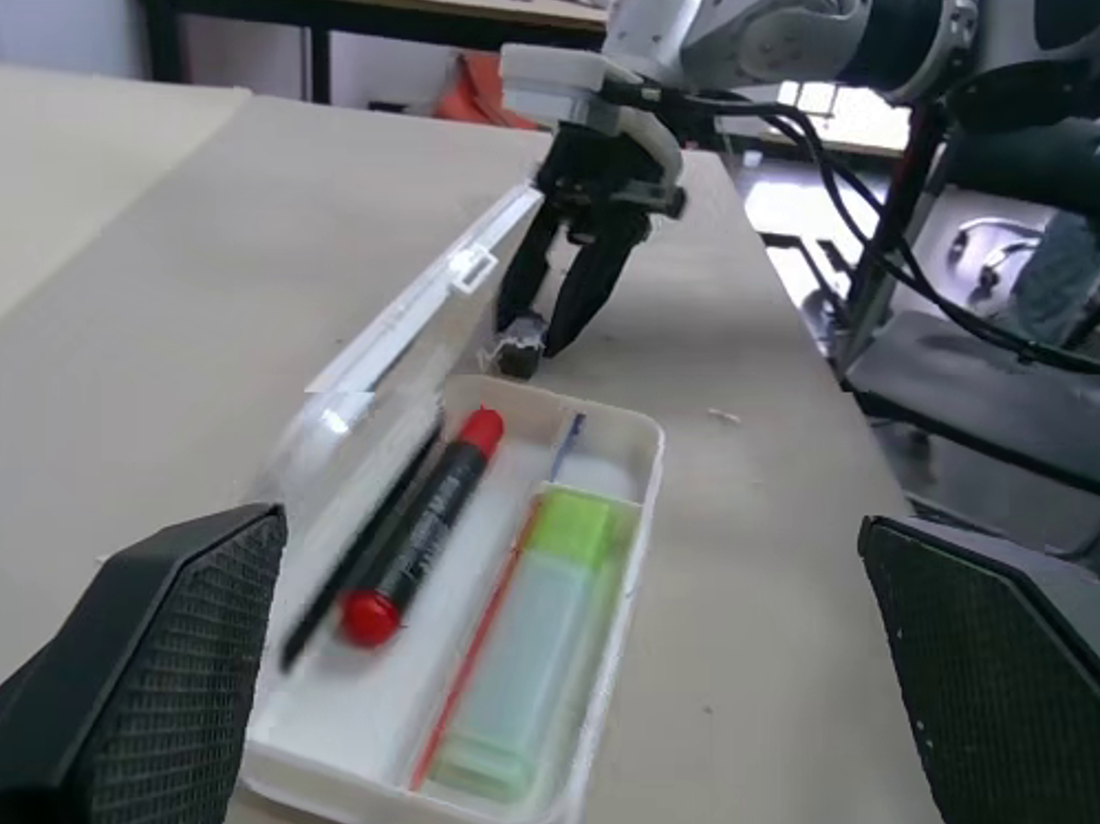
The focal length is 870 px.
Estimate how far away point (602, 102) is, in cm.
35.2
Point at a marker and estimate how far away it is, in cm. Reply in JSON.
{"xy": [375, 606], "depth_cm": 24.1}
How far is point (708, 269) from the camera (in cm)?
51.6
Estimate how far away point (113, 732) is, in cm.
6.2
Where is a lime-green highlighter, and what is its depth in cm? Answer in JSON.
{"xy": [488, 754], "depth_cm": 21.2}
